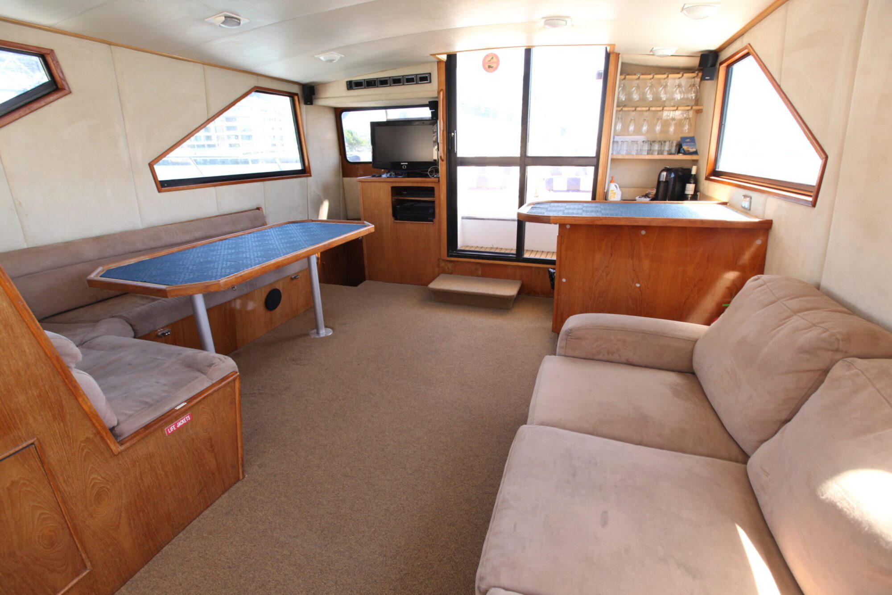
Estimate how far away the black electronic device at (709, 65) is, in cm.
337.1
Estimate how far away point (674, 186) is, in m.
3.635
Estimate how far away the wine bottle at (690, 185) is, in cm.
360.2
